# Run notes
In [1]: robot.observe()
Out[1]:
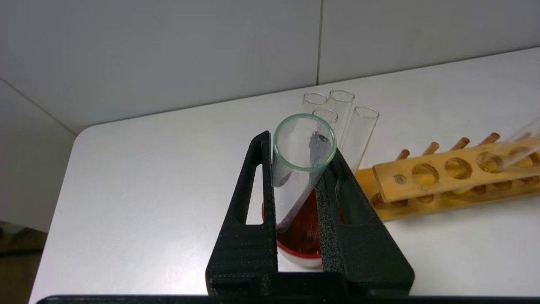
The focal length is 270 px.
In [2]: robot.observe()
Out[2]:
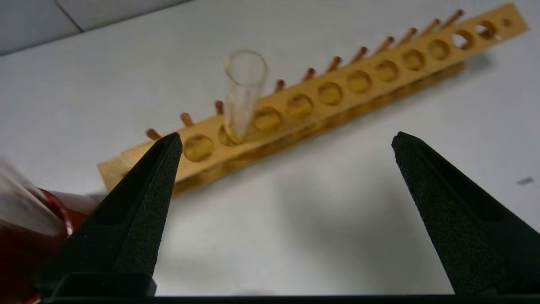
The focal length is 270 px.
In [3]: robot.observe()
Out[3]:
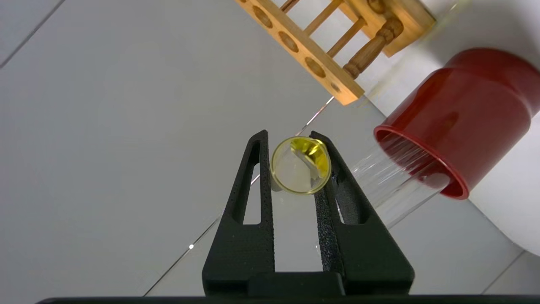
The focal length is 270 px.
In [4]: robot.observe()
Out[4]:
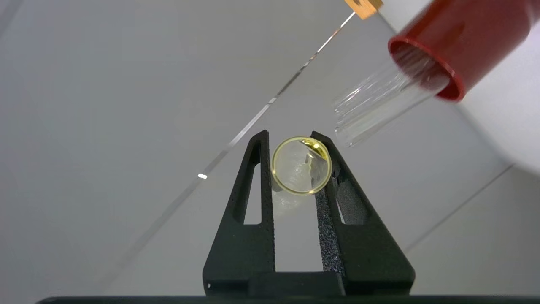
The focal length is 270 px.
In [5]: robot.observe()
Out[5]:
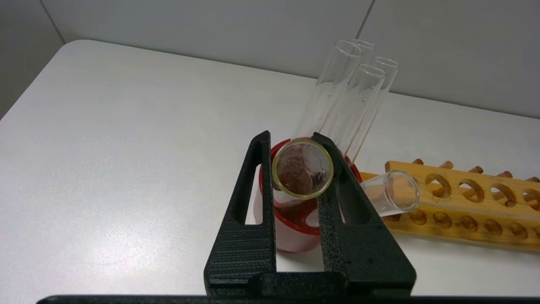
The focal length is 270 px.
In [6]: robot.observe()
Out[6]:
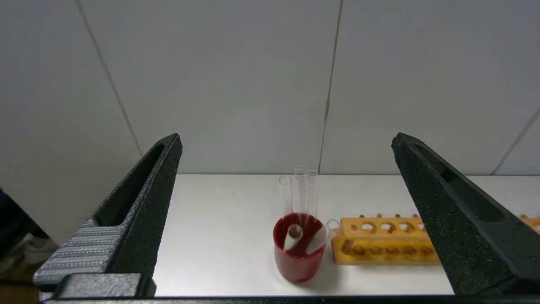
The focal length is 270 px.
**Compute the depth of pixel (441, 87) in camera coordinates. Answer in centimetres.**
48.0 centimetres.

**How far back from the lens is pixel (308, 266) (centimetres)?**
40.2 centimetres.

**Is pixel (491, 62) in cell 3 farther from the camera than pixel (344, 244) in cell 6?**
No.

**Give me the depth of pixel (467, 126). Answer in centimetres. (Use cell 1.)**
35.4 centimetres.

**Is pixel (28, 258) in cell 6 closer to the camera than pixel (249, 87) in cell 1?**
No.

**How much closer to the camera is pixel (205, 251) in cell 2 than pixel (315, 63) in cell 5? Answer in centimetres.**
11.0 centimetres.

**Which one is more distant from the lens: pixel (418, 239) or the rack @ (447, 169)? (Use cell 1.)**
Pixel (418, 239).

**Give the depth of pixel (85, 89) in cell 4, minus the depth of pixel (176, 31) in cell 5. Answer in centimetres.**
9.3 centimetres.

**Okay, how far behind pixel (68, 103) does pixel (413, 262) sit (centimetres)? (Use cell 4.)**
10.9 centimetres.

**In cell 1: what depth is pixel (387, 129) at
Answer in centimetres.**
36.8 centimetres.

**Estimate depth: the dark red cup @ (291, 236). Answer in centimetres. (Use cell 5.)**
19.9 centimetres.

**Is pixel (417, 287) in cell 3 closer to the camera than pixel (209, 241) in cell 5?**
No.

